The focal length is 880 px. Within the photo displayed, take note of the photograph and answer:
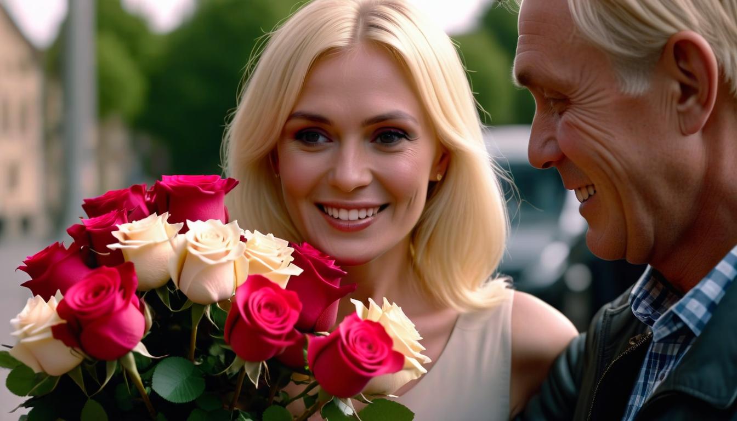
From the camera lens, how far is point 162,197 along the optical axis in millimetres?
1824

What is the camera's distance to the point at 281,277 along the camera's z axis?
5.34 ft

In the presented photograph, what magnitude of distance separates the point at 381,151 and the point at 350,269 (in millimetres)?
433

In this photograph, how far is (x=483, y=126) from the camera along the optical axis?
9.50 ft

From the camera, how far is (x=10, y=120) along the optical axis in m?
21.8

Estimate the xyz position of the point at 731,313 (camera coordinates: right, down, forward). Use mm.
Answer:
(691, 196, 1667)

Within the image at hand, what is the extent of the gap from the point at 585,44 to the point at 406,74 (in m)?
0.70

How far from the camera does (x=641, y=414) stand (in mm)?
1705

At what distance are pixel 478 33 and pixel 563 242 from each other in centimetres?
3264

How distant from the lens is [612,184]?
6.14 feet

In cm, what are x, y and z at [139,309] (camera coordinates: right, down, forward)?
(-40, 17, 153)

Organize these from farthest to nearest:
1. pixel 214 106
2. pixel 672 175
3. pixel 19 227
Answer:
pixel 214 106 → pixel 19 227 → pixel 672 175

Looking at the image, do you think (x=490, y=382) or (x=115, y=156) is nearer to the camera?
(x=490, y=382)

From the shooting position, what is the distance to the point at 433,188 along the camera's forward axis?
2764 mm

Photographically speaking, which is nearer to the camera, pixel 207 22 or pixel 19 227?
pixel 19 227

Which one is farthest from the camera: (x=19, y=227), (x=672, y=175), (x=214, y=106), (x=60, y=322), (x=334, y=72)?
(x=214, y=106)

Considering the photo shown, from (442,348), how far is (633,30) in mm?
1308

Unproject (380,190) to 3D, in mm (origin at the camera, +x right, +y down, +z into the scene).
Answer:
(34, -55, 2420)

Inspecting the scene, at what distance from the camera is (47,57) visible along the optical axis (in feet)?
70.0

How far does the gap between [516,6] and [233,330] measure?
1.23 m

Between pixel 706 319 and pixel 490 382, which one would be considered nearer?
pixel 706 319

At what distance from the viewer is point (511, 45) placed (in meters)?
41.6

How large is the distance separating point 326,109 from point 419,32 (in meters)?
0.39
